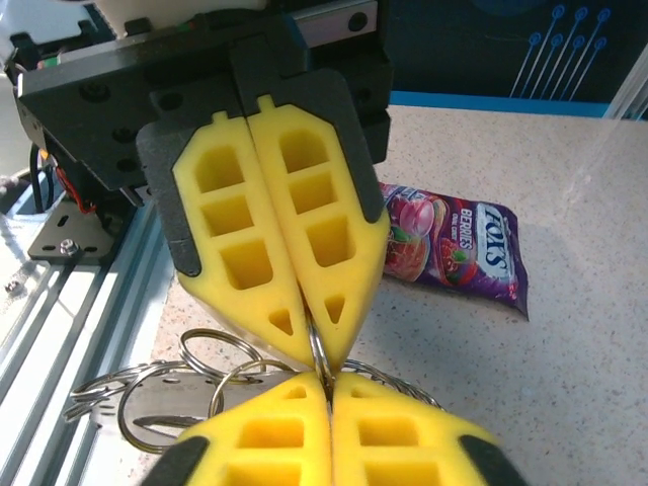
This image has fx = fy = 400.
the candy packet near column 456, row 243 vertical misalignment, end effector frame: Down 8 centimeters
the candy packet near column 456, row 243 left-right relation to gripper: Right
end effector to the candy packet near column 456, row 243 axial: 26 centimeters
